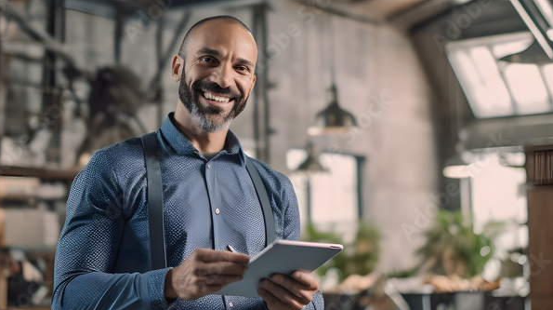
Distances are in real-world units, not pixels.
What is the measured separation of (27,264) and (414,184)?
22.8ft

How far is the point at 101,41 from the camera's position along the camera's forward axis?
8.69 m

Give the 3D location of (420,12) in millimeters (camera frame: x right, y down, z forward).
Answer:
(2228, -2205, 12802)

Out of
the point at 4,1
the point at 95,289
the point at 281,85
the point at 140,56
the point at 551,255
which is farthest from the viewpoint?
the point at 281,85

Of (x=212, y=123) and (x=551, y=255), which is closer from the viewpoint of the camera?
(x=212, y=123)

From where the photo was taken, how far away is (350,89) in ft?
39.1

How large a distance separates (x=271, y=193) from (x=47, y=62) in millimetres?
6127

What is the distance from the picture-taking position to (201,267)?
5.60 feet

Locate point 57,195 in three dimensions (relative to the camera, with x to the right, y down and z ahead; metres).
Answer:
(-2.09, 0.39, 7.77)

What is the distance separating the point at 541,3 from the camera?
34.9 feet

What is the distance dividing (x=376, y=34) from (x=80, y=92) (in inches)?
223

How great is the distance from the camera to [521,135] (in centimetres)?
1230

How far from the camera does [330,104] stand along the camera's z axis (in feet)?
26.2

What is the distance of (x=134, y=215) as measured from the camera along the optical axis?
202 centimetres

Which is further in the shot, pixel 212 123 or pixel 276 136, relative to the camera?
pixel 276 136

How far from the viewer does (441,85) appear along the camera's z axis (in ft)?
42.1

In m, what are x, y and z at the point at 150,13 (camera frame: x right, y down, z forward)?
(-1.44, -1.60, 9.23)

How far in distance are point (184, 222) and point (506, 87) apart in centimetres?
1097

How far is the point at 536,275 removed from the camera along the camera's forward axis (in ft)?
17.9

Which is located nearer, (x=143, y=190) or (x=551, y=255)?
(x=143, y=190)

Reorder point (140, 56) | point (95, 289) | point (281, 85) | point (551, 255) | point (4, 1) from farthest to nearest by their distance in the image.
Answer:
point (281, 85) → point (140, 56) → point (4, 1) → point (551, 255) → point (95, 289)

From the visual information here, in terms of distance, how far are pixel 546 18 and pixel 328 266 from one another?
166 inches

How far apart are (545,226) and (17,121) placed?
15.4 feet
